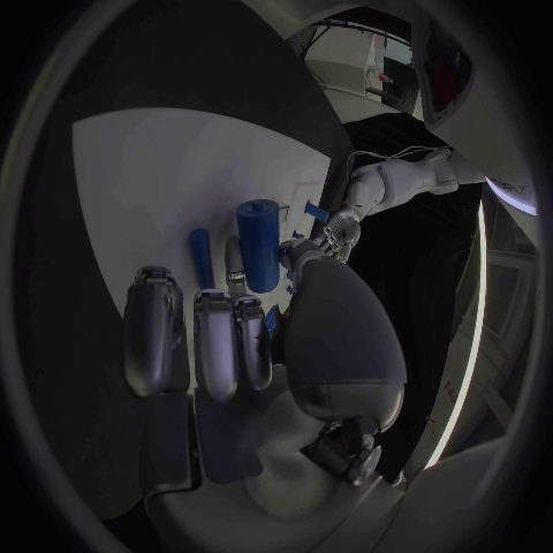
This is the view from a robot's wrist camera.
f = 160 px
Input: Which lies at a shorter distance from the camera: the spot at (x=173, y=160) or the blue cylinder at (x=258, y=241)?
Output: the spot at (x=173, y=160)
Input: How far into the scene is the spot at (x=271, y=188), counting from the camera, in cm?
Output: around 16.9 cm
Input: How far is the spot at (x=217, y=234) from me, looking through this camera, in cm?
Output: around 13.1 cm
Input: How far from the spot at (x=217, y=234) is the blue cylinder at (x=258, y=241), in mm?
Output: around 45 mm
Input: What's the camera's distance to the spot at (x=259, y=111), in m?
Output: around 0.106 m
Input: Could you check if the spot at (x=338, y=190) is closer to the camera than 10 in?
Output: no
